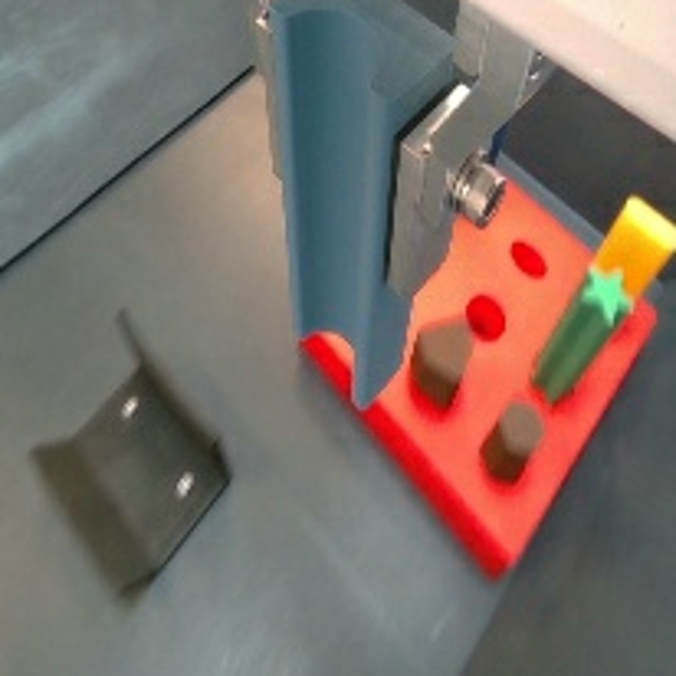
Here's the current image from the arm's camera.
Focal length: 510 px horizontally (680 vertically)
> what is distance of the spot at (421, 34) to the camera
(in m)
The camera is 0.109 m from the spot at (421, 34).
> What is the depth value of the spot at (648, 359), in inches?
18.7 in from the camera.
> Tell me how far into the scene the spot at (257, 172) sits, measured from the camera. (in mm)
Approximately 569 mm.
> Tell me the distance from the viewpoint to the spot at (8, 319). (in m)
Estimated at 0.487 m.
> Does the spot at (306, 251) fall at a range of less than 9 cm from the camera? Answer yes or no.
no
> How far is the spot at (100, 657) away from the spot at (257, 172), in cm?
Somewhere around 37.8 cm.
